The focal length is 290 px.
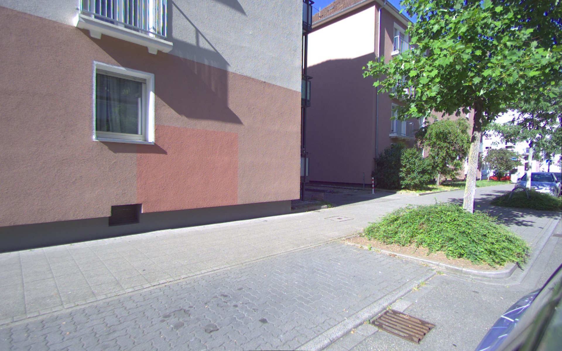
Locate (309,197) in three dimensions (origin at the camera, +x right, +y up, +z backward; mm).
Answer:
(1417, -1064, -12786)

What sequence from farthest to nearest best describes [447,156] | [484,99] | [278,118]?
[447,156] → [278,118] → [484,99]

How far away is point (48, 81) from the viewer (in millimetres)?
4906

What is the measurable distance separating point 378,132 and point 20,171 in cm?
1830

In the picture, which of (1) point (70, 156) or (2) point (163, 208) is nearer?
(1) point (70, 156)

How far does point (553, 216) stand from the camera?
32.0ft

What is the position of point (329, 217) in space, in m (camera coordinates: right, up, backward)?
(1.54, -1.27, -8.48)

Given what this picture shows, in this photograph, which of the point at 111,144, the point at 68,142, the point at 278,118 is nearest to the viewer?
the point at 68,142

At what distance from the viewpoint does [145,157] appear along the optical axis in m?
5.98

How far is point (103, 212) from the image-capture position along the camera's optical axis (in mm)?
5457

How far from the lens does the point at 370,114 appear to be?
62.7ft

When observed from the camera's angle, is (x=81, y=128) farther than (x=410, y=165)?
No

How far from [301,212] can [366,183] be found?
1168cm

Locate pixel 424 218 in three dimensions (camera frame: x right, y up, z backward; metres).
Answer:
(3.08, -0.94, -6.08)

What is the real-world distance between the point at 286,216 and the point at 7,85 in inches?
253

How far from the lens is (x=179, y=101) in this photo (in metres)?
6.45

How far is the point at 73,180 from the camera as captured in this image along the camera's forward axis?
5.15 meters

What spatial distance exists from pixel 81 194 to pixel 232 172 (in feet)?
10.7

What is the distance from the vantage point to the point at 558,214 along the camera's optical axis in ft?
33.4

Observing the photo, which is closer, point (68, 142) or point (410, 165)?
point (68, 142)

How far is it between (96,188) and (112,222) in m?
0.84

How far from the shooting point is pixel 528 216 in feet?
31.7

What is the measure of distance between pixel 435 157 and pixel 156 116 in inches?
837
